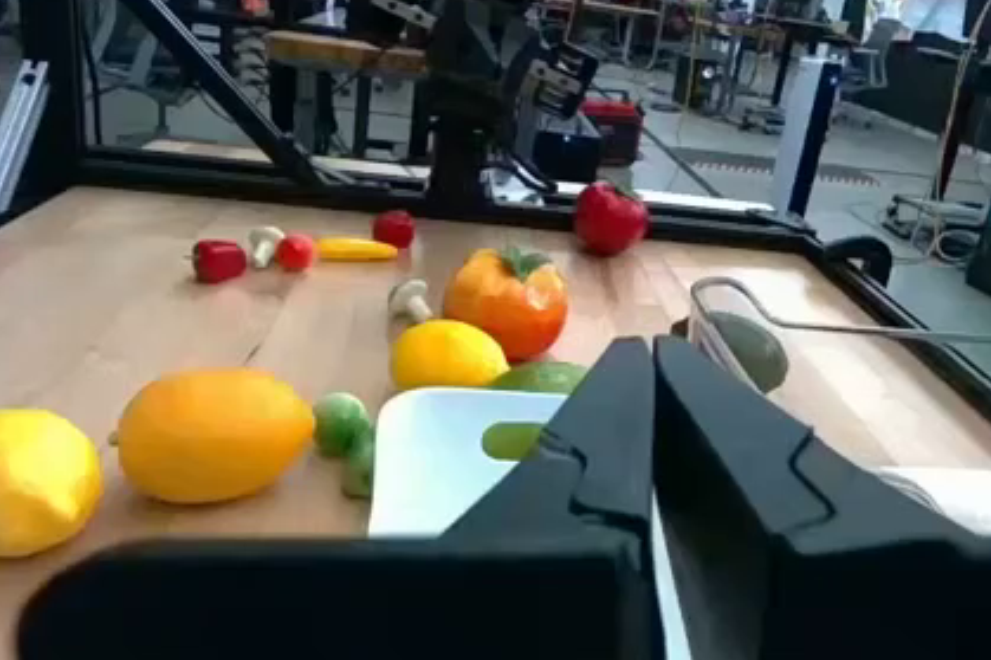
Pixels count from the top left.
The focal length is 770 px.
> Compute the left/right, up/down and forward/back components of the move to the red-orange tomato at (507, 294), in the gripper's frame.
5.5 cm to the left, 15.1 cm down and 35.8 cm forward
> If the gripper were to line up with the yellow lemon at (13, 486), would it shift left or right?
Left
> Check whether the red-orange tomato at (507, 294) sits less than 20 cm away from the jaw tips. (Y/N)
N
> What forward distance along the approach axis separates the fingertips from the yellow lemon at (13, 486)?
About 15.0 cm
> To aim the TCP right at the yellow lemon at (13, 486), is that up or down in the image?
Down
